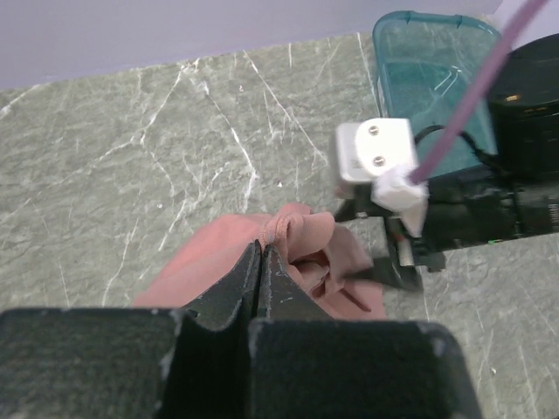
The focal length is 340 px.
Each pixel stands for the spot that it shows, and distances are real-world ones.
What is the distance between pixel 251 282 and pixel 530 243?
587 mm

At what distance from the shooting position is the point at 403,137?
19.3 centimetres

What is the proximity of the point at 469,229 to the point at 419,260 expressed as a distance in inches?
1.54

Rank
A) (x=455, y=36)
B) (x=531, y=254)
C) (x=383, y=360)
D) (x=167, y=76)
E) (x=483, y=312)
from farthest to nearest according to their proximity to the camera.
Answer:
(x=455, y=36), (x=167, y=76), (x=531, y=254), (x=483, y=312), (x=383, y=360)

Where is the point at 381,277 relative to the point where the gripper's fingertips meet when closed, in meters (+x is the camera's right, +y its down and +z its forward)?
(0.082, 0.031, 0.104)

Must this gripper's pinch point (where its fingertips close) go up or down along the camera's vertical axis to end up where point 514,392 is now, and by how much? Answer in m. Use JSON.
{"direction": "down", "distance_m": 0.214}

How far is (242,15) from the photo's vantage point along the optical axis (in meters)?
0.577

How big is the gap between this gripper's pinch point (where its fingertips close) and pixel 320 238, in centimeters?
4.2

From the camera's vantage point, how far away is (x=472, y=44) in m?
0.638

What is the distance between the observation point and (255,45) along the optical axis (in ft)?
2.097

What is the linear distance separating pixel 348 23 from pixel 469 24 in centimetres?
21.8

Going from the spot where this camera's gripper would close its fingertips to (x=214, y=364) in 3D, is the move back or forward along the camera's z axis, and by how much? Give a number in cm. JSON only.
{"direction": "back", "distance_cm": 9.9}

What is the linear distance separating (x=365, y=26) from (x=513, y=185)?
59.3 centimetres

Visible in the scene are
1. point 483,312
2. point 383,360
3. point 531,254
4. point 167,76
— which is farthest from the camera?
point 167,76

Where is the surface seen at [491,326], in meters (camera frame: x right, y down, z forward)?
(0.293, 0.159, 0.465)

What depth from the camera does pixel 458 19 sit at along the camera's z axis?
24.13 inches

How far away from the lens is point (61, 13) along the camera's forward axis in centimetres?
48.3

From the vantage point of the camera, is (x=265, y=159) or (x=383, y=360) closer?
(x=383, y=360)

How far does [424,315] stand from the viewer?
462mm

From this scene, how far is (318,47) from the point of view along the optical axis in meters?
0.657

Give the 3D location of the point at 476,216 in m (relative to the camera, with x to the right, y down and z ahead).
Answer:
(0.132, 0.003, 0.226)

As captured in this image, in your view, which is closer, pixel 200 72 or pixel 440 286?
pixel 440 286

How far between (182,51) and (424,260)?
55.1 centimetres

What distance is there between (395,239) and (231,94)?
442mm

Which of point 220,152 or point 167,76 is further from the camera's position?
point 167,76

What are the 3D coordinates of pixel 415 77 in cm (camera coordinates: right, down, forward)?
(26.4, -25.9, 65.4)

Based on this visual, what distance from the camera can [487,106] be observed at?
18.2 centimetres
